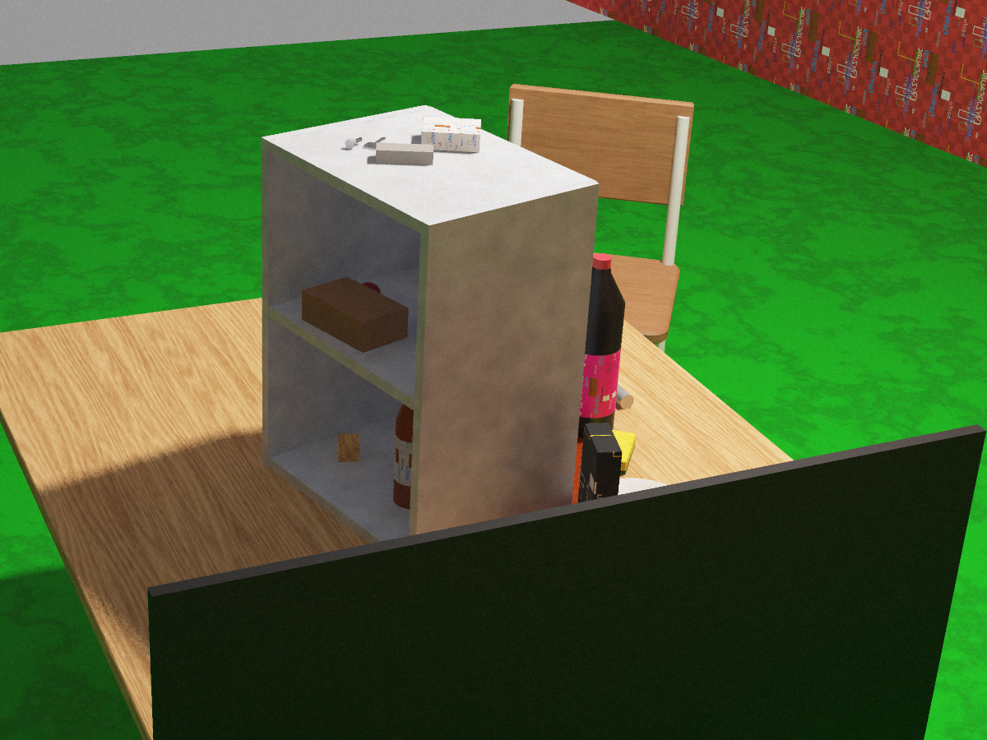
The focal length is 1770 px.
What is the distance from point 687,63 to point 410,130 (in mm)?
4801

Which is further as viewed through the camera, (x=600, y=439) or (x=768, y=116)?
(x=768, y=116)

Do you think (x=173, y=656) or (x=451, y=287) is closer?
(x=173, y=656)

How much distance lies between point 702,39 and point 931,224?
1930 mm

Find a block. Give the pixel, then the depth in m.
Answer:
(405, 154), 2.515 m

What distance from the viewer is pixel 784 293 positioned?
520.2cm

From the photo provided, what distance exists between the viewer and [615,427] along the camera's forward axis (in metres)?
3.006

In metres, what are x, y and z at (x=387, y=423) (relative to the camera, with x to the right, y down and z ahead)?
(-0.175, 0.088, 2.937)

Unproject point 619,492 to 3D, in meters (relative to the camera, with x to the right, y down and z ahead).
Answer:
(0.198, 0.192, 2.788)

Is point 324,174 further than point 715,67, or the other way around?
point 715,67

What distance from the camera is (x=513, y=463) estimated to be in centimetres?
260.2

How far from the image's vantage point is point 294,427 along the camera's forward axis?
2.823 meters

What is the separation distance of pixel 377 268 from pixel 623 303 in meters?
0.404

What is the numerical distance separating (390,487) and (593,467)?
1.154 feet

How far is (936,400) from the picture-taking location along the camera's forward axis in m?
4.627

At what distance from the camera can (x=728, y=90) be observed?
6.984m

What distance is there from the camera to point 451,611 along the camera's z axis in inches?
87.28

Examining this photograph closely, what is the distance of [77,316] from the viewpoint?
4.802 m
